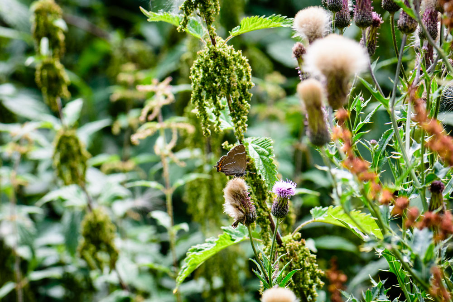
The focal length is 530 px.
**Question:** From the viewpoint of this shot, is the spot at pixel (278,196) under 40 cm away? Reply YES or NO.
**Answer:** YES

